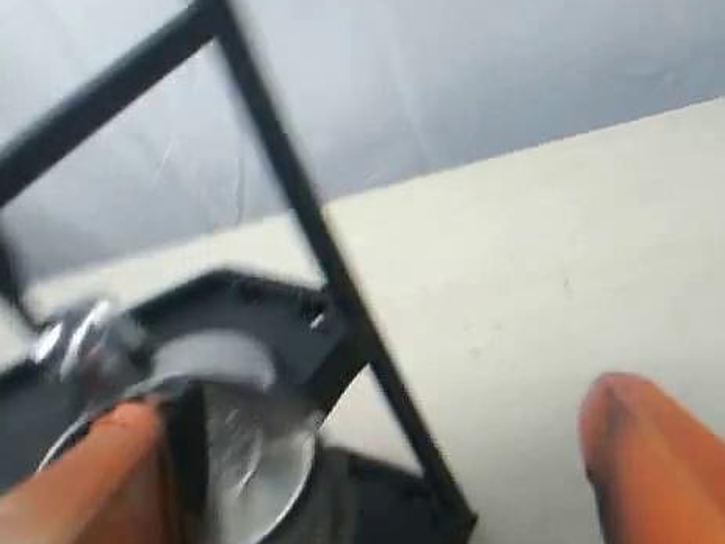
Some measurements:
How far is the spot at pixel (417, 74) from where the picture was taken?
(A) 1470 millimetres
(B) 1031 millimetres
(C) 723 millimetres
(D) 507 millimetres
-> (C) 723 millimetres
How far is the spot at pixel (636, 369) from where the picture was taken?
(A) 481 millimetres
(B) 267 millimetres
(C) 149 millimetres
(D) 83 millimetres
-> (A) 481 millimetres
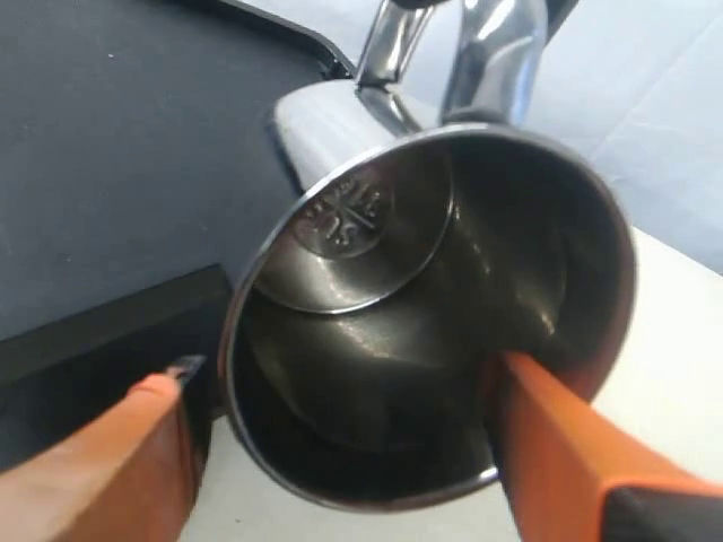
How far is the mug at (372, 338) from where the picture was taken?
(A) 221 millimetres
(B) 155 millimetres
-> (B) 155 millimetres
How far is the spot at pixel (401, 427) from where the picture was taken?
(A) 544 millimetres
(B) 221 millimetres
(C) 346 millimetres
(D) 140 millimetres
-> (D) 140 millimetres
